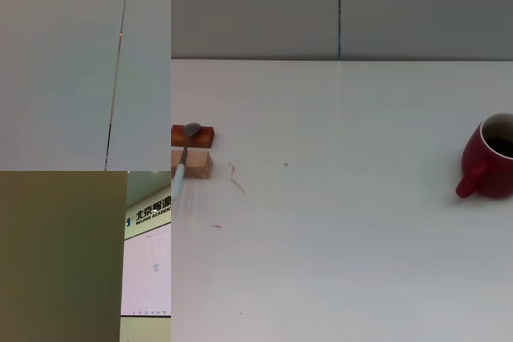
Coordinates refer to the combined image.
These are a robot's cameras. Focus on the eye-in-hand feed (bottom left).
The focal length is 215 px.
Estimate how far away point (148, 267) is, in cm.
480.2
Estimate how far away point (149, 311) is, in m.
5.03
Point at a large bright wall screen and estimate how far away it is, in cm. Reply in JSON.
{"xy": [166, 266], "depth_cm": 446.5}
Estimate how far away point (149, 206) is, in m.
5.15
